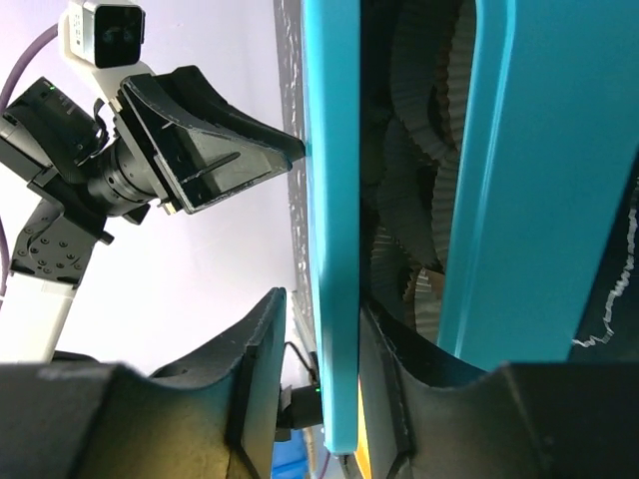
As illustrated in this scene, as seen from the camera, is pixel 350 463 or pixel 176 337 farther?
pixel 176 337

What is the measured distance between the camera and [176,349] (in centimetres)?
89.1

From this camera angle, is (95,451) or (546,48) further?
(546,48)

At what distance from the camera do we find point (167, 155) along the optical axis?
26.4 centimetres

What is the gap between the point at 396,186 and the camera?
0.749 feet

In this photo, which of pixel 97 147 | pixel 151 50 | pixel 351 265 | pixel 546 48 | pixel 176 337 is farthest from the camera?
pixel 176 337

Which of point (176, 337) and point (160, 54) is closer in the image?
point (160, 54)

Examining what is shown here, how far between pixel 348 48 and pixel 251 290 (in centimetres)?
82.0

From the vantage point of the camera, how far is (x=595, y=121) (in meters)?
0.102

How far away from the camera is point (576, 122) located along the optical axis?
4.03 inches

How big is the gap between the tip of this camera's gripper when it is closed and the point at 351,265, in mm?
32

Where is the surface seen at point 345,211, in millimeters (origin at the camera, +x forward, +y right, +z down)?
(115, 7, -10)

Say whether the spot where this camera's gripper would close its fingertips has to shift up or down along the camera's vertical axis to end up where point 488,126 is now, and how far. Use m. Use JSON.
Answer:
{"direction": "up", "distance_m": 0.051}

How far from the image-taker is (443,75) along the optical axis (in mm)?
175

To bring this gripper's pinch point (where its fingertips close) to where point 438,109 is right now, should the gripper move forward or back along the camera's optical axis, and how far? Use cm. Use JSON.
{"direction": "forward", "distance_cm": 3.4}

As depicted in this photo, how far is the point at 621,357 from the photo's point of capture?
0.131 meters

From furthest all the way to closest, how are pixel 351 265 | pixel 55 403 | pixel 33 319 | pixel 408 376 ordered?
1. pixel 33 319
2. pixel 351 265
3. pixel 408 376
4. pixel 55 403

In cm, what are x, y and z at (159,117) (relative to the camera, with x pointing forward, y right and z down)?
(26.5, -11.2, -8.6)

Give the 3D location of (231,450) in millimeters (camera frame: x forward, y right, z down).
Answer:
(67, -16, 36)

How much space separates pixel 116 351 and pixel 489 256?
3.033 ft

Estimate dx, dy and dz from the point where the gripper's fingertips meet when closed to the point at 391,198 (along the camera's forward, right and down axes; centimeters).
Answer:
(8.4, 4.2, -4.7)

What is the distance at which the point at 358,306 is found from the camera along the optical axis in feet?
0.422

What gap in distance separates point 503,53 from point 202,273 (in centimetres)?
81.0

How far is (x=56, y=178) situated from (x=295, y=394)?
454mm

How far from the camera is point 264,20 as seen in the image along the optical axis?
69.0cm

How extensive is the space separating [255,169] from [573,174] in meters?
0.198

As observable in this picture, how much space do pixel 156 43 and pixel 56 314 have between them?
50.0 cm
